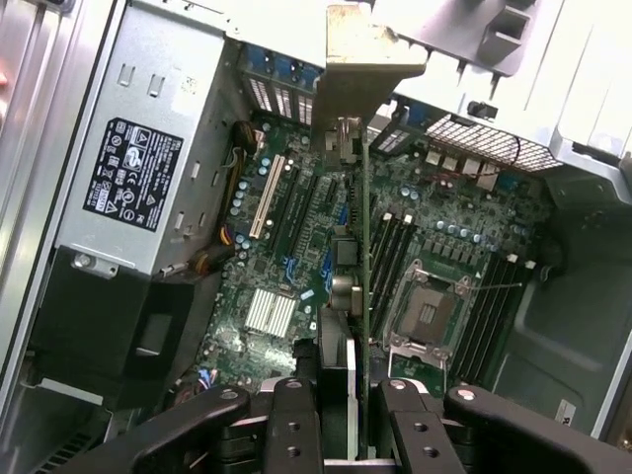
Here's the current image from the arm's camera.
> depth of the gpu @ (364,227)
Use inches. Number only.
4.7
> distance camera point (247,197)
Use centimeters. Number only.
39.7
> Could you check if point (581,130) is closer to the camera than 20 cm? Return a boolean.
False
